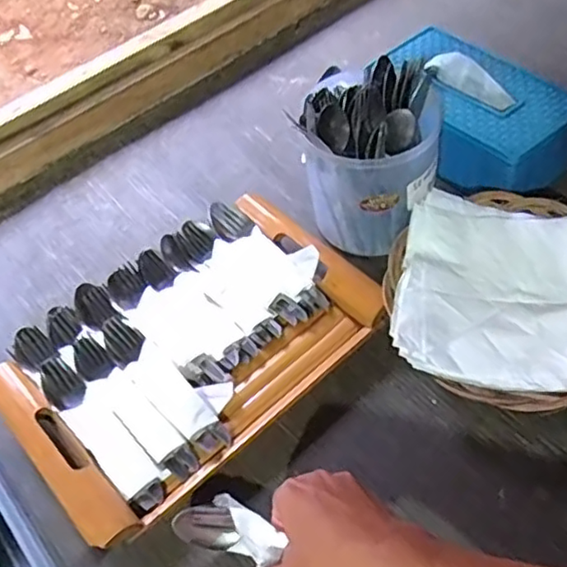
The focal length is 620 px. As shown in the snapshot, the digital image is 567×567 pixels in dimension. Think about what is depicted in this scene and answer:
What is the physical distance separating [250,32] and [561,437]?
723mm

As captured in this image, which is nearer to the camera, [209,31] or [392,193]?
[392,193]

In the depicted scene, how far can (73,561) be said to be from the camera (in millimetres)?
514

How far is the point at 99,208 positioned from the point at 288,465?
16.80 inches

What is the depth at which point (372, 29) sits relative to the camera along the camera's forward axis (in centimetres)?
97.3

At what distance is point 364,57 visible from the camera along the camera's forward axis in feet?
2.98

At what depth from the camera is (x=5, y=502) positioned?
49.0 cm

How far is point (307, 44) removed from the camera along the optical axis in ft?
3.24

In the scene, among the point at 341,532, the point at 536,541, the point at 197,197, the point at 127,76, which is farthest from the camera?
the point at 127,76

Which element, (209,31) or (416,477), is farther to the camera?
(209,31)

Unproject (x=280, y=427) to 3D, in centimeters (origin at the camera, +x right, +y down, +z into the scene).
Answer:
(-0.3, 13.2, 55.7)

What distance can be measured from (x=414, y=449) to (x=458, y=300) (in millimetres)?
152

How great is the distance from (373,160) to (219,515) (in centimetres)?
33.5

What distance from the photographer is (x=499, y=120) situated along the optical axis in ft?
2.14

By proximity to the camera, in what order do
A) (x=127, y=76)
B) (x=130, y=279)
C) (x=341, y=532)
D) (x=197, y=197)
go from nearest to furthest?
1. (x=341, y=532)
2. (x=130, y=279)
3. (x=197, y=197)
4. (x=127, y=76)

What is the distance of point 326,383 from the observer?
57.3cm

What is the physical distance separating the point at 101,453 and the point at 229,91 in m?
0.58

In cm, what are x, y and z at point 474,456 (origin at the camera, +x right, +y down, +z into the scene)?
(16.6, 15.0, 51.5)

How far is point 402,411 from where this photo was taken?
55.4 cm

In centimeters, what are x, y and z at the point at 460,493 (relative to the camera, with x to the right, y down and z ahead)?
(14.8, 17.6, 49.5)

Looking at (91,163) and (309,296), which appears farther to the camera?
(91,163)

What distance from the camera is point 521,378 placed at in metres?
0.52

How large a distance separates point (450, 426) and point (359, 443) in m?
0.08
